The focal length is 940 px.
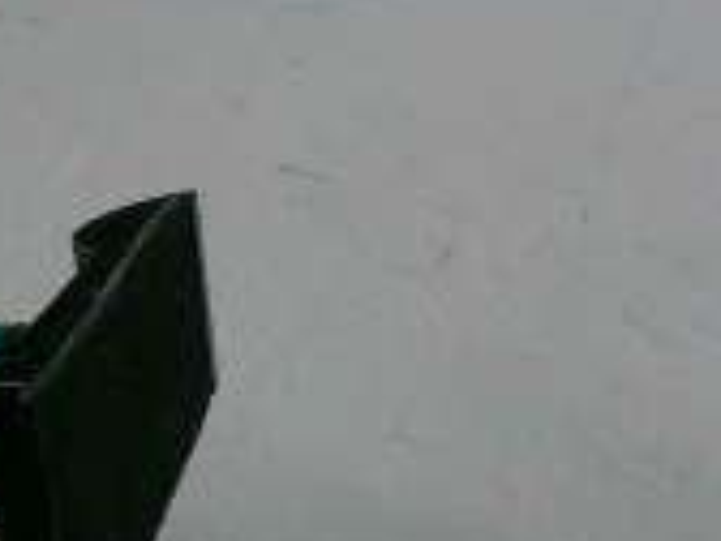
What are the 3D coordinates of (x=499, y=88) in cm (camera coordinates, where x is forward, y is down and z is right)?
(22.2, -4.4, 3.4)

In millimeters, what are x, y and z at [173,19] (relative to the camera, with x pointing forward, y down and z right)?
(255, -68, -50)

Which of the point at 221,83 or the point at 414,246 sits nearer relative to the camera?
the point at 414,246

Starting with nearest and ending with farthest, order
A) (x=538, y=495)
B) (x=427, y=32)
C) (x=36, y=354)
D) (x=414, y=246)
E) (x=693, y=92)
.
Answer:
(x=36, y=354) < (x=538, y=495) < (x=414, y=246) < (x=693, y=92) < (x=427, y=32)

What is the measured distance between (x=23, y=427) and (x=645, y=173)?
0.156 m

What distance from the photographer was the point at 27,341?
2.88 inches

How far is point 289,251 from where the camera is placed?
0.607 ft

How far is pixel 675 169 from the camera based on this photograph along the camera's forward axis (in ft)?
0.641

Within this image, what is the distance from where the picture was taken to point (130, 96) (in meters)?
0.229

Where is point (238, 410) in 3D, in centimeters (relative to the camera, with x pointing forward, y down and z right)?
(15.8, 2.3, -2.0)

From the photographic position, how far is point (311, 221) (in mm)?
191

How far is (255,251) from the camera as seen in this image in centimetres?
18.6

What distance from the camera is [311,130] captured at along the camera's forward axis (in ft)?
0.703

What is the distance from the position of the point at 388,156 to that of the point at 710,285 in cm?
7.4

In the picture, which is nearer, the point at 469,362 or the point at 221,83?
the point at 469,362

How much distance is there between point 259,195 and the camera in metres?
0.198

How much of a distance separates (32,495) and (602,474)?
97mm

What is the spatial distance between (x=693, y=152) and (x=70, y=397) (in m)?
0.162

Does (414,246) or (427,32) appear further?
(427,32)

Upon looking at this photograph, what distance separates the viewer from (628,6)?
24.7 centimetres

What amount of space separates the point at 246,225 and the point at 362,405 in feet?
0.173

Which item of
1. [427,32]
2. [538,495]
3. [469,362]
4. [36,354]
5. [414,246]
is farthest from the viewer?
[427,32]

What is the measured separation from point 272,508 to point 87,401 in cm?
7.4
